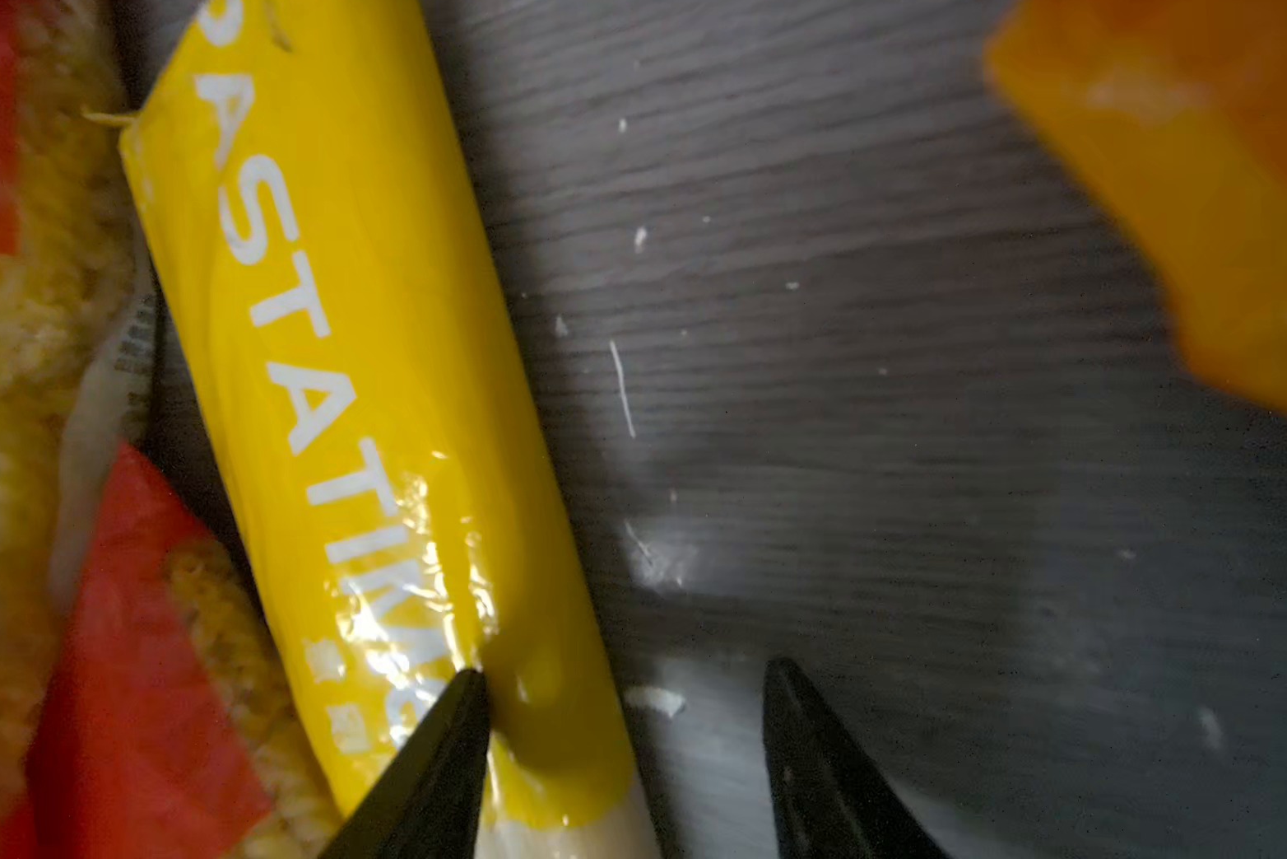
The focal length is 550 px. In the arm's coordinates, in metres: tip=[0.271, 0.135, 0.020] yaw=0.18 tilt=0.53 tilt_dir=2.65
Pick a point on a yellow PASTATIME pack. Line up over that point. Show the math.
Yellow PASTATIME pack: at (290, 143)
Going straight down, the gripper lands at: (656, 661)
Gap right in the image ≈ -0.047 m
Gap up in the image ≈ 0.083 m
Image right, in the arm's axes = (cos(yaw), sin(yaw)) = (cos(0.18), sin(0.18)) = (0.984, 0.179)
Image up, in the arm's axes = (-sin(yaw), cos(yaw)) = (-0.179, 0.984)
Move = gap right · image right + gap up · image up = -0.047 · (0.984, 0.179) + 0.083 · (-0.179, 0.984) = (-0.061, 0.073) m
Goal = tip + move = (0.271, 0.135) + (-0.061, 0.073) = (0.210, 0.208) m
Distance to move = √((-0.061)² + 0.073²) = 0.095 m
Lined up already (within 0.02 m)? 0.095 ≥ 0.02, so no
